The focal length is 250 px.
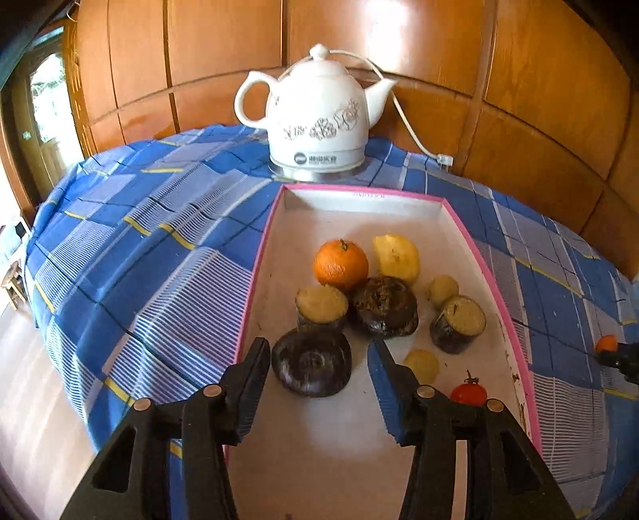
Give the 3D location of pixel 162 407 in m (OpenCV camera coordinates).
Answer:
(-0.055, 0.045, 0.065)

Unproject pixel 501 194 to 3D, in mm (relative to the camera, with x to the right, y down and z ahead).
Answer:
(358, -164, 359)

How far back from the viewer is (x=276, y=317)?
0.176m

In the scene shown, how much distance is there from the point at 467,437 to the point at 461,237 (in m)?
0.203

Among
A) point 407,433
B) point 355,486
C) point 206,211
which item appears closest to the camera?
point 407,433

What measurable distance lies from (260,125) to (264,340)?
0.329 meters

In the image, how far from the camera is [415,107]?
1.163 ft

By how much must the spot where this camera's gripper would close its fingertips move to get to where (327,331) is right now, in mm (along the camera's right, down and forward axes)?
(6, -4, 9)

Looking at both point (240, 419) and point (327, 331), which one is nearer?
point (240, 419)

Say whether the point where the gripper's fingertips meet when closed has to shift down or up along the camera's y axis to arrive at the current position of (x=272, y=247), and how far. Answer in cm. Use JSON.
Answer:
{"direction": "up", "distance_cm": 6.1}

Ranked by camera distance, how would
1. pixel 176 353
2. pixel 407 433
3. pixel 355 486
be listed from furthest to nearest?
pixel 176 353
pixel 355 486
pixel 407 433

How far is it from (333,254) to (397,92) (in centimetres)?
40.0

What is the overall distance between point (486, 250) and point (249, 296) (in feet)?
0.880

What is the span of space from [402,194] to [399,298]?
0.147 metres

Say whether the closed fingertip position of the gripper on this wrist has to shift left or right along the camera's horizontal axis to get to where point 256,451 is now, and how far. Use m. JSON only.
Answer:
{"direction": "left", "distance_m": 0.035}

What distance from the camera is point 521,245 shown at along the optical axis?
0.264 m

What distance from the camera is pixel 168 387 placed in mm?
127

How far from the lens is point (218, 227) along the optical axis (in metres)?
0.238

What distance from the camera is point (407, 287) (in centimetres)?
16.7

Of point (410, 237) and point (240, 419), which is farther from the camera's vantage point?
point (410, 237)

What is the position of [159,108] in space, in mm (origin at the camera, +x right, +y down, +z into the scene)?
(-497, -535, 510)

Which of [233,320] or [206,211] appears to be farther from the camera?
[206,211]

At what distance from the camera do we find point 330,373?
12.9 cm

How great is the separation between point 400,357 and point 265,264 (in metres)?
0.121

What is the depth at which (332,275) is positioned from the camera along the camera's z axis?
17.3cm

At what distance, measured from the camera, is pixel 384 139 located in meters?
0.430

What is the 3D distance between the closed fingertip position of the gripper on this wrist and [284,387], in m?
0.041
